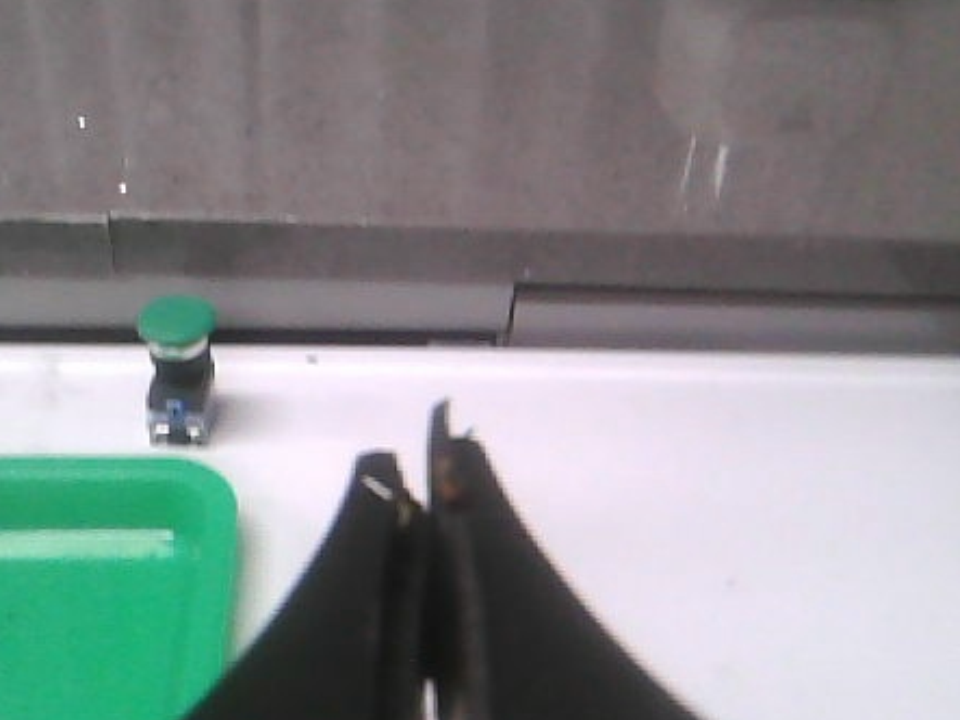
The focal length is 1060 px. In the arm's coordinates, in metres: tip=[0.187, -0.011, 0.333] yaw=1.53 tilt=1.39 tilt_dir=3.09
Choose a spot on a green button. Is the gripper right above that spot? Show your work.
Green button: at (176, 317)
Where the gripper would land: below the image
Error right in the image: about -0.113 m
Error up in the image: about 0.349 m
Image right, in the arm's axes = (cos(yaw), sin(yaw)) = (cos(1.53), sin(1.53)) = (0.041, 0.999)
Image up, in the arm's axes = (-sin(yaw), cos(yaw)) = (-0.999, 0.041)
Move = error right * image right + error up * image up = -0.113 * (0.041, 0.999) + 0.349 * (-0.999, 0.041) = (-0.353, -0.099) m
Target = tip + move = (0.187, -0.011) + (-0.353, -0.099) = (-0.166, -0.110) m
Distance to move = sqrt((-0.353)^2 + (-0.099)^2) = 0.367 m
Lined up (within 0.02 m)? 0.367 >= 0.02, so no
